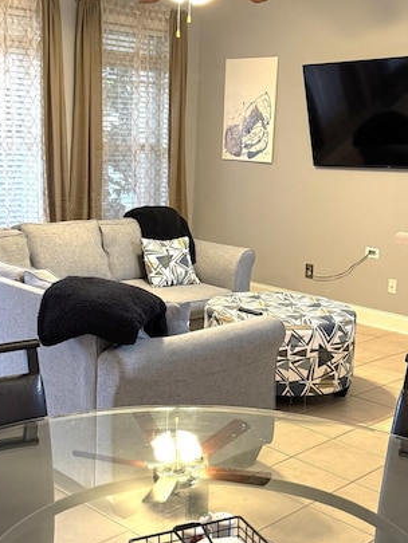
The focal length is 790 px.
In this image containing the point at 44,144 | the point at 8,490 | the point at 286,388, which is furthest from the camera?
the point at 44,144

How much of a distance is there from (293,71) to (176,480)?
4947 mm

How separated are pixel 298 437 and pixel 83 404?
1.05 meters

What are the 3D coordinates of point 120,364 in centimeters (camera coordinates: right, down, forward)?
(-30, 33, 283)

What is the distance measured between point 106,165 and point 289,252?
167cm

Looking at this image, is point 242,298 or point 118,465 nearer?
point 118,465

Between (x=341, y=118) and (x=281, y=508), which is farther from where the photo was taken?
(x=341, y=118)

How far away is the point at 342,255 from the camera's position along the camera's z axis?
244 inches

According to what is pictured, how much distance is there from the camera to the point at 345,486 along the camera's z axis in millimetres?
1972

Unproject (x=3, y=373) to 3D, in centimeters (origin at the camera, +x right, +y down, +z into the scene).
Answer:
(-86, 44, 339)

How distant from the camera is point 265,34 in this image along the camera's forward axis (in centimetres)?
648

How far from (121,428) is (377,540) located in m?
0.84

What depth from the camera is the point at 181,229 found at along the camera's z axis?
5.80 meters

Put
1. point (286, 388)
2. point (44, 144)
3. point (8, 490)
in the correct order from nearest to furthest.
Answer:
point (8, 490)
point (286, 388)
point (44, 144)

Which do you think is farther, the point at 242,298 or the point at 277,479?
the point at 242,298

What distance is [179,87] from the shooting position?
676 centimetres

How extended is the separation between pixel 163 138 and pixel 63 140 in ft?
3.46

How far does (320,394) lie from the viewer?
419 centimetres

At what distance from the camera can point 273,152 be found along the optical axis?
6.54 m

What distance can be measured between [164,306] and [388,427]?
1532 millimetres

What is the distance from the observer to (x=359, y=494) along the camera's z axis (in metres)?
1.89

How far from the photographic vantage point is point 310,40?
20.2 ft

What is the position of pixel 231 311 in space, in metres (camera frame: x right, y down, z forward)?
(0.15, 0.22, 4.41)
